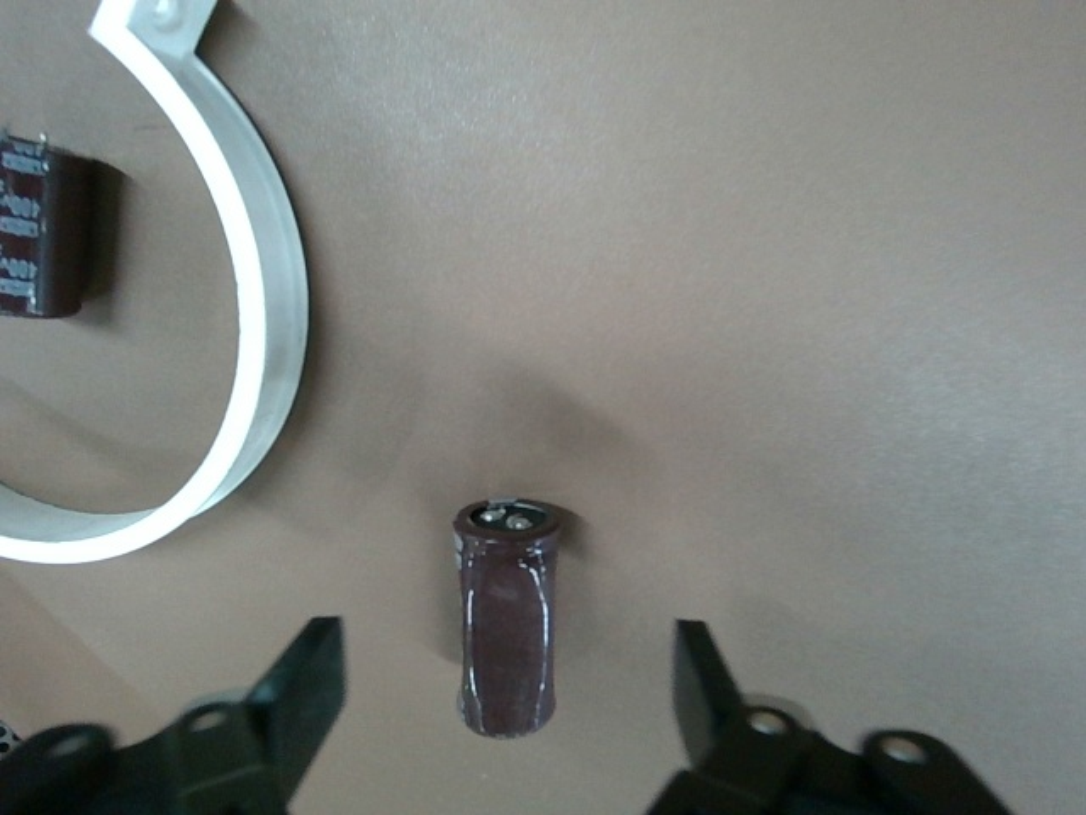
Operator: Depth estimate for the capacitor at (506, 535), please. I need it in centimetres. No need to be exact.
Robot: 17
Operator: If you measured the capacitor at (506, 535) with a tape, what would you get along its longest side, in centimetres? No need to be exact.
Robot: 7
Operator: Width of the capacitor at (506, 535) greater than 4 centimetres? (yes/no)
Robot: no
